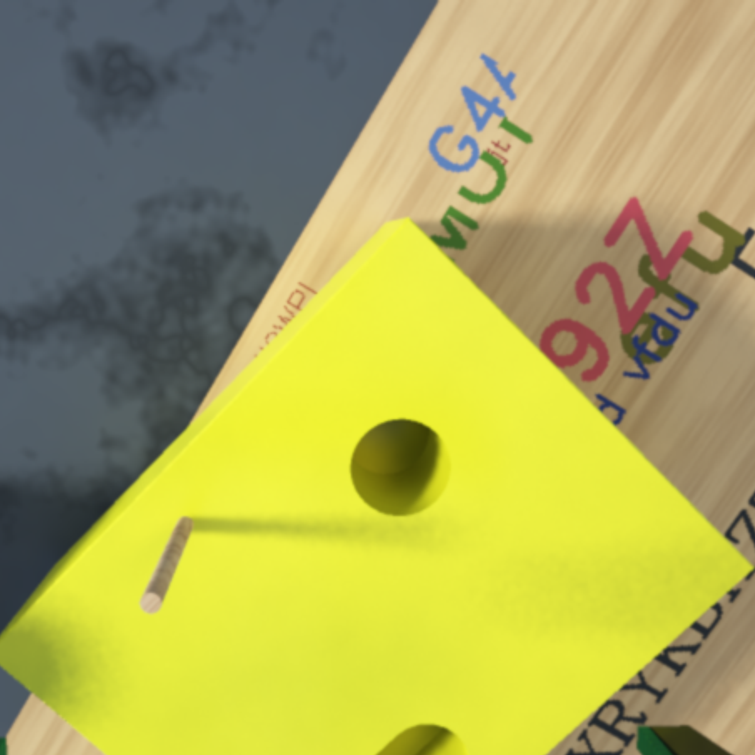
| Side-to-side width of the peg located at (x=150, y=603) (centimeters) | 0.4 |
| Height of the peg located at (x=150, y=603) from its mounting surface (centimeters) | 4.6 |
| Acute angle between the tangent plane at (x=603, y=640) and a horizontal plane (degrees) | 0 |
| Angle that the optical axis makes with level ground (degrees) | 80 |
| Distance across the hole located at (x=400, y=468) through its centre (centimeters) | 2.4 |
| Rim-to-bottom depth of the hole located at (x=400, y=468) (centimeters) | 3.9 |
